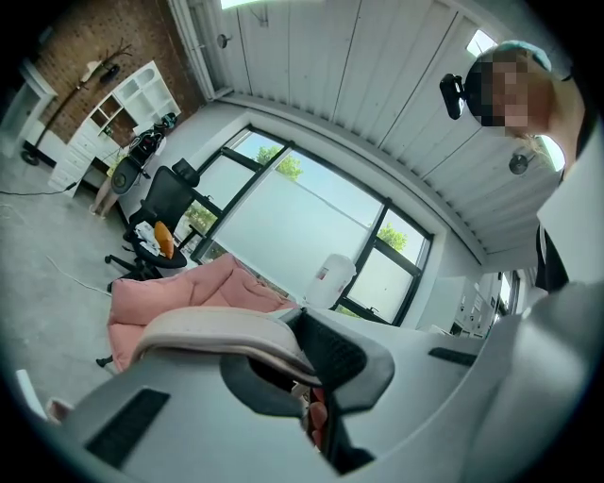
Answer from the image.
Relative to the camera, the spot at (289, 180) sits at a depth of 2.00 meters.
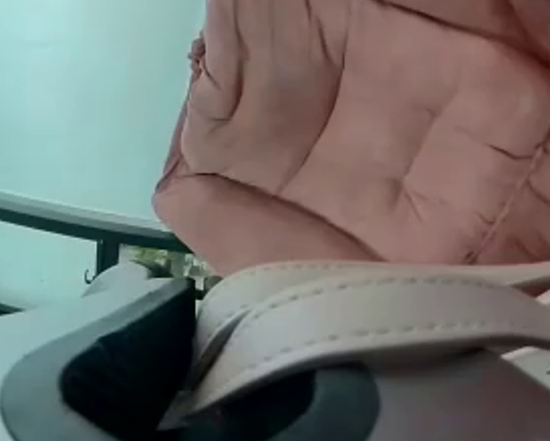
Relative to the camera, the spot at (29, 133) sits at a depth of 1.09 meters.
